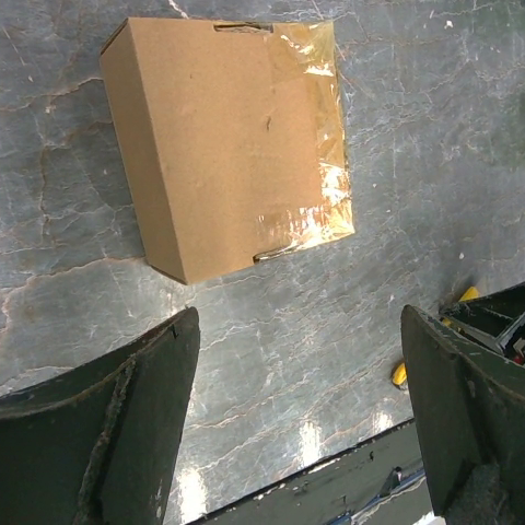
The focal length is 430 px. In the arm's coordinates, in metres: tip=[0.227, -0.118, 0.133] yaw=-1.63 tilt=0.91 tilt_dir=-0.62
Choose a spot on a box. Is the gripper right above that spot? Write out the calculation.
Box: pixel (226, 114)
Going straight down, the gripper lands at: (177, 273)
Gap right in the image ≈ 0.004 m
Gap up in the image ≈ 0.080 m
Image right, in the arm's axes = (cos(yaw), sin(yaw)) = (cos(-1.63), sin(-1.63)) = (-0.059, -0.998)
Image up, in the arm's axes = (-sin(yaw), cos(yaw)) = (0.998, -0.059)
Move = gap right * image right + gap up * image up = 0.004 * (-0.059, -0.998) + 0.080 * (0.998, -0.059) = (0.080, -0.009) m
New position = tip + move = (0.227, -0.118) + (0.080, -0.009) = (0.307, -0.127) m
Length of the move = sqrt(0.080^2 + (-0.009)^2) = 0.081 m
Lined up (within 0.02 m)? 0.081 >= 0.02, so no
